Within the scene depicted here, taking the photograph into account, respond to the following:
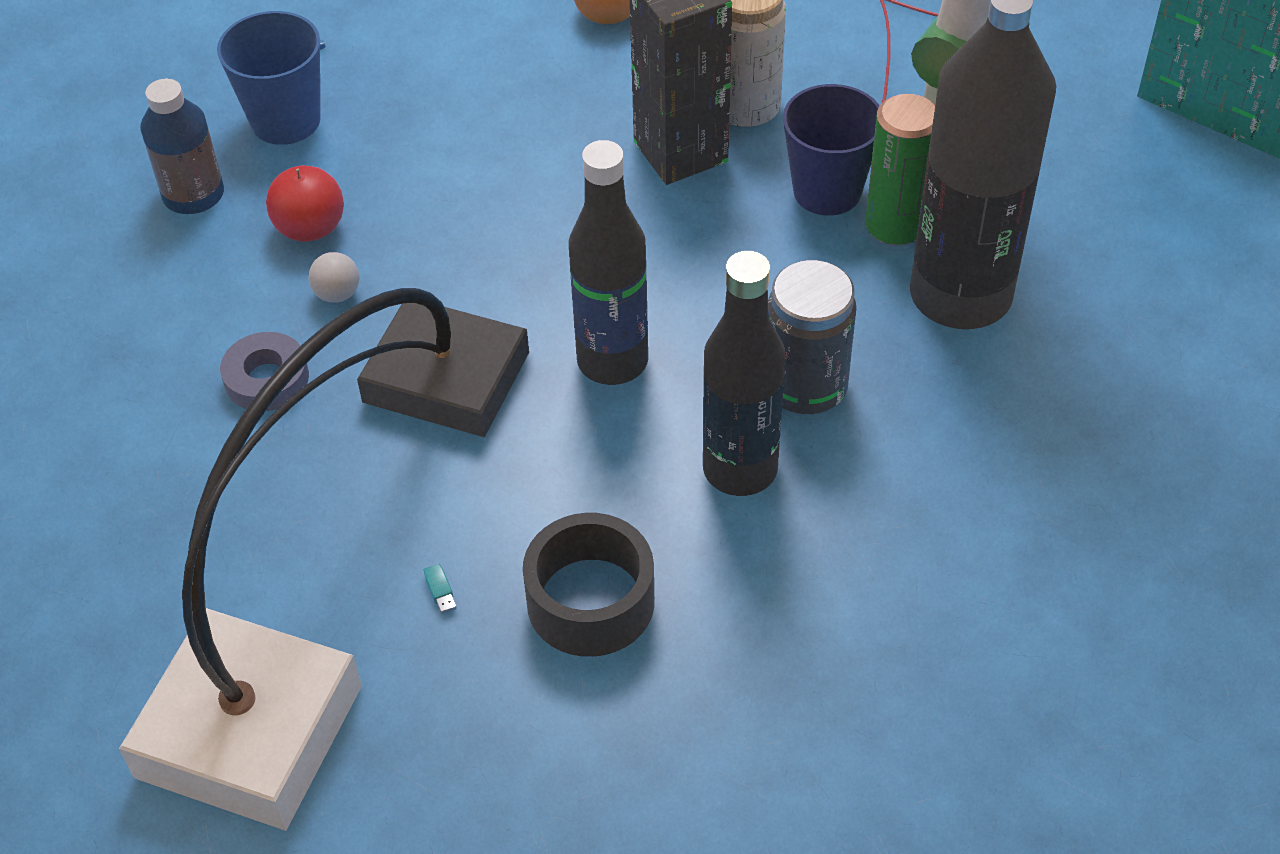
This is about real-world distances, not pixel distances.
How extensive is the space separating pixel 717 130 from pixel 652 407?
0.947 feet

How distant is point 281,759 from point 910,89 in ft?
2.88

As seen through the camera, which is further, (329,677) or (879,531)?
(879,531)

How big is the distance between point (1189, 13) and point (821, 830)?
2.673 ft

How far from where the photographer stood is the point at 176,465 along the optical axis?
148.7 cm

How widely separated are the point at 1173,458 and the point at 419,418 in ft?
1.98

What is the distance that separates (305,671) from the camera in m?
1.31

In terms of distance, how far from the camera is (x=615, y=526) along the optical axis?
1383 millimetres

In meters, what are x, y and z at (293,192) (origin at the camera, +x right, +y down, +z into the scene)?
(-0.297, -0.201, 1.591)

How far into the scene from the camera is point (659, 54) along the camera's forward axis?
1561 mm

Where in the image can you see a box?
(681, 84)

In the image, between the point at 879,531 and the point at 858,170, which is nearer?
the point at 879,531

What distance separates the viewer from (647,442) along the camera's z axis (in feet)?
4.89

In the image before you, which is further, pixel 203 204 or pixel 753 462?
pixel 203 204

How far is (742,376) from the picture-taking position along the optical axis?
52.95 inches

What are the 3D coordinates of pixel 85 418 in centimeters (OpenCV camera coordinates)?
(-45.4, -0.7, 151.8)

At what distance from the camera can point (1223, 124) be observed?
1689mm

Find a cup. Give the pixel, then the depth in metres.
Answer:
(269, 53), 1.715 metres

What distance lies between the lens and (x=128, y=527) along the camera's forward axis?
1450mm
